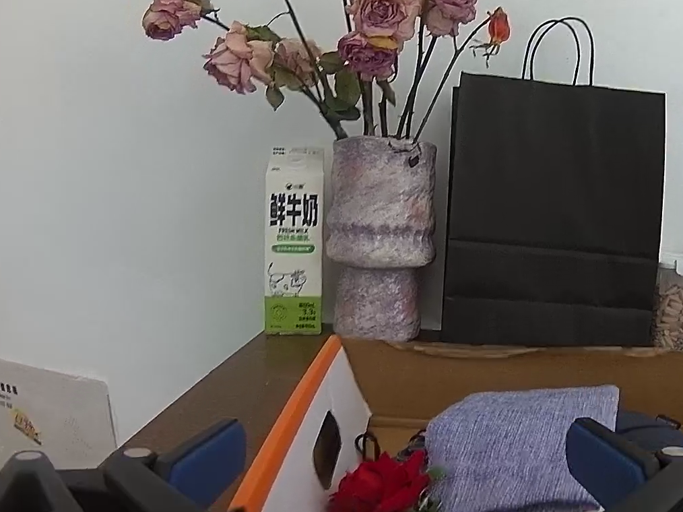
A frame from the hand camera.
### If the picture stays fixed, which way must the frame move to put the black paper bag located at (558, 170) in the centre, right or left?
right

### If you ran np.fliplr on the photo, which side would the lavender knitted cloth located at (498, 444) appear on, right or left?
left

